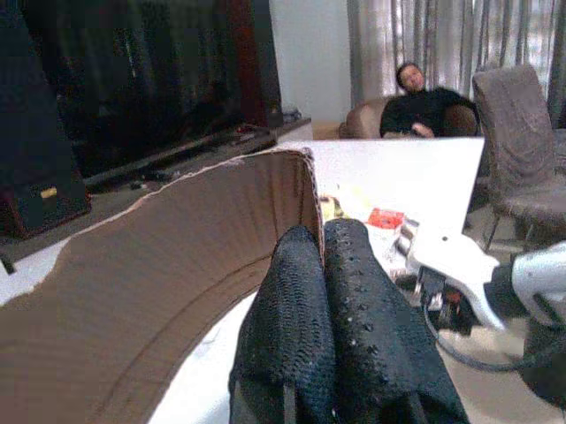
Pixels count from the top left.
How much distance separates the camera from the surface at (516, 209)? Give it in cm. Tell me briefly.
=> Estimated at 118.3 centimeters.
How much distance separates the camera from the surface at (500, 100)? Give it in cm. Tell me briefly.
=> Estimated at 120.4 centimeters.
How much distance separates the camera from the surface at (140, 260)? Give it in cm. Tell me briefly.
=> Estimated at 15.2 centimeters.
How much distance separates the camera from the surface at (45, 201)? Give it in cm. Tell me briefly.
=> Estimated at 102.0 centimeters.
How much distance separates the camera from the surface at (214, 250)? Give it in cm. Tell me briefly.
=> Estimated at 16.4 centimeters.
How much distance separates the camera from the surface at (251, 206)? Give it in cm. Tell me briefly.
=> Estimated at 14.7 centimeters.
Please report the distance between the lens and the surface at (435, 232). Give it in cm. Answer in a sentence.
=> I'd say 31.4 centimeters.
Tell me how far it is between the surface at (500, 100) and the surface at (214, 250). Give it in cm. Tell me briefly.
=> Looks like 134.1 centimeters.
